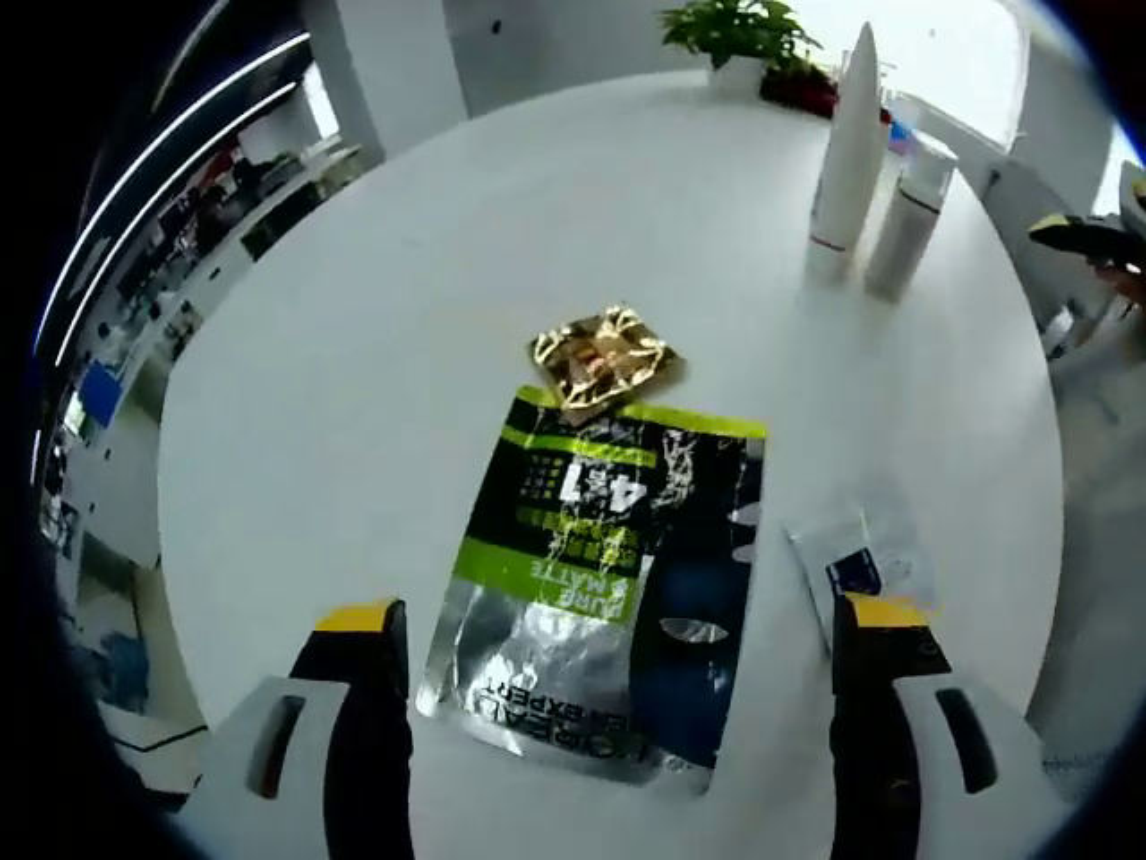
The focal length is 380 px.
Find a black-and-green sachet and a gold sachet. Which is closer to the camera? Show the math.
Black-and-green sachet: at (600, 574), depth ≈ 13.7 cm
Gold sachet: at (604, 355), depth ≈ 18.9 cm
Comparison: 13.7 < 18.9
Closer: black-and-green sachet
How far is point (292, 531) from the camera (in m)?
0.158
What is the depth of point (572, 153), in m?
0.370
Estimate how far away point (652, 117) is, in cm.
46.0
